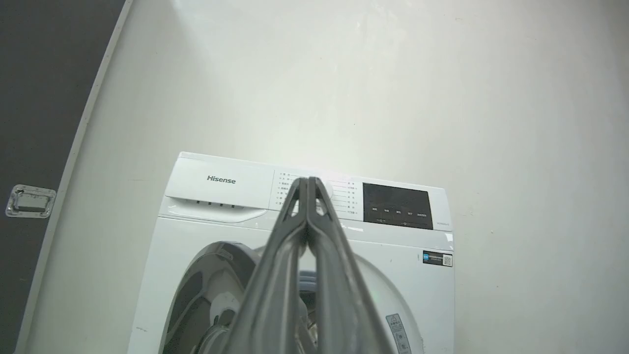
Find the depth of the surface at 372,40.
98.1 cm
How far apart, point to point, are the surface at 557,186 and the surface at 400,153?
67.6 cm
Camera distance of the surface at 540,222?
87.7 cm
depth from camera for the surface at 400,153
87.6 cm
